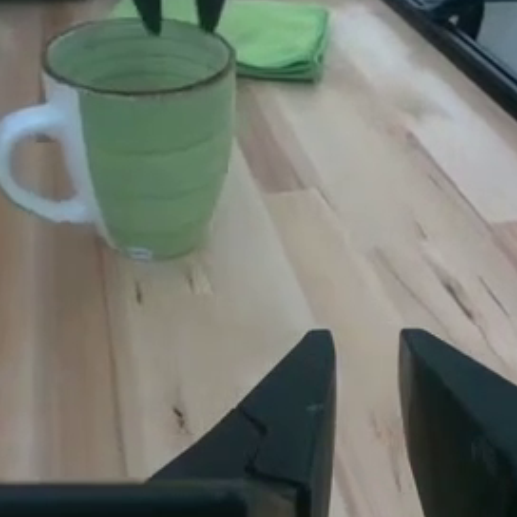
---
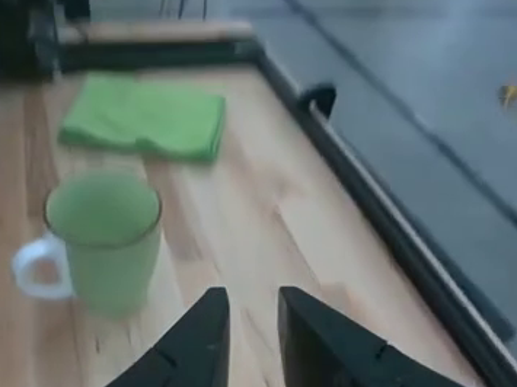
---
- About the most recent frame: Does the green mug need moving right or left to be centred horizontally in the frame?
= right
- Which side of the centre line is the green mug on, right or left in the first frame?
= left
